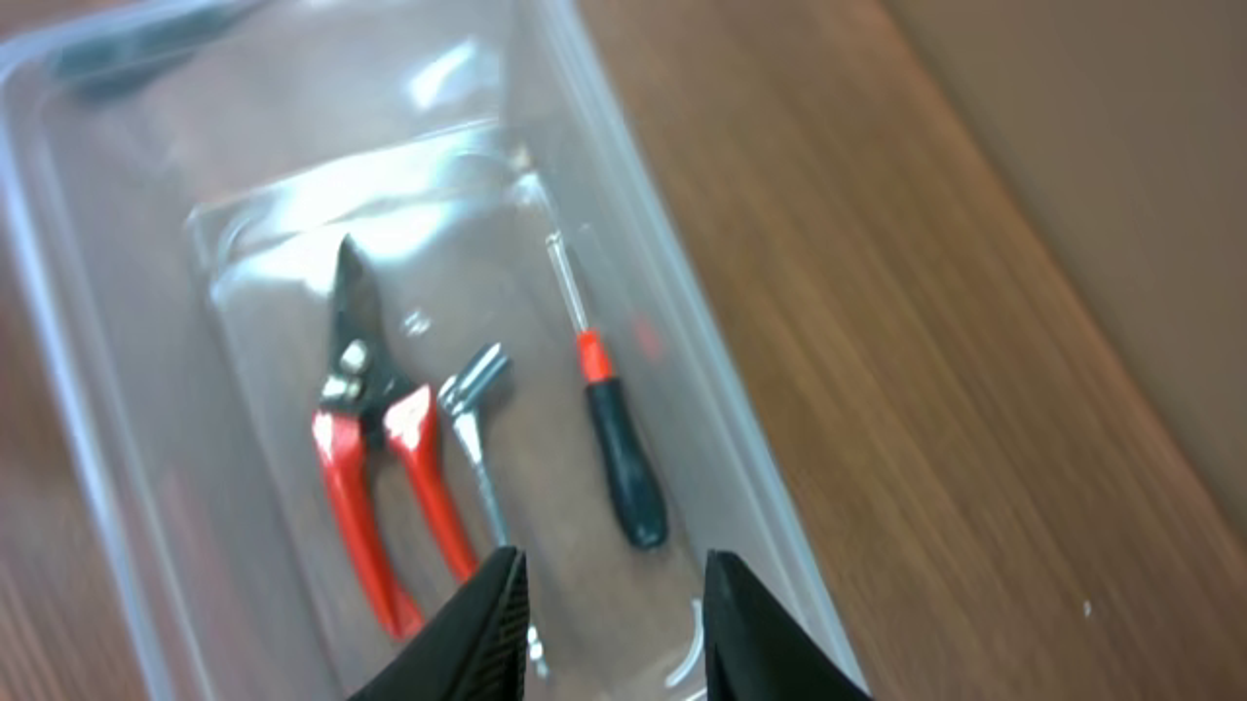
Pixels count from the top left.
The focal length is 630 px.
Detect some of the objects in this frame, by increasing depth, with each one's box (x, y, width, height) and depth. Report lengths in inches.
red handled pruning shears: [312, 238, 165, 401], 10.6 in
black and red screwdriver: [546, 232, 122, 317], 10.8 in
clear plastic bin: [0, 0, 861, 699], 11.2 in
small metal hammer: [438, 343, 111, 337], 11.3 in

